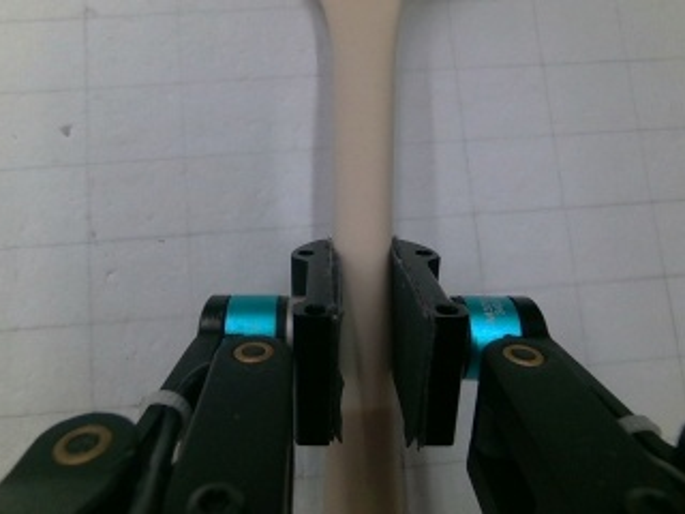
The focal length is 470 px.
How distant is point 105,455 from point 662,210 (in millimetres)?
137

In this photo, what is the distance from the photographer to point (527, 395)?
6.1cm

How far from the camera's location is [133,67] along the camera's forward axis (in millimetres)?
114

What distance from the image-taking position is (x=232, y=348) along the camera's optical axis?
0.065 meters

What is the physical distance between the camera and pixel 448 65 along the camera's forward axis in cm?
12.4

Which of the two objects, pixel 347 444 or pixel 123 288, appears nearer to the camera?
pixel 347 444

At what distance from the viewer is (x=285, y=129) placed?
11.6cm

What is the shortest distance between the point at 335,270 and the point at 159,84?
71 mm

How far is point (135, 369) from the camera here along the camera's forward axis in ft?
0.342

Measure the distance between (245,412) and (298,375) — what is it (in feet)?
0.054

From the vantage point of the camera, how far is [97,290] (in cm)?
10.6

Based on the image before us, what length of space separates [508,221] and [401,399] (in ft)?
0.194

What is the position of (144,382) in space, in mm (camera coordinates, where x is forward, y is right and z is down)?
(104, -46, 29)

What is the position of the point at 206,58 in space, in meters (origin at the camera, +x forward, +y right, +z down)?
(0.116, -0.035, -0.051)

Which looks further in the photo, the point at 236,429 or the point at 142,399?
the point at 142,399

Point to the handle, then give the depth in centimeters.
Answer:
[360, 161], 9.5 centimeters

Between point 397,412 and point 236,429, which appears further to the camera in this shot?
point 397,412

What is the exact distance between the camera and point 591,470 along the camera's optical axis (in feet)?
0.162
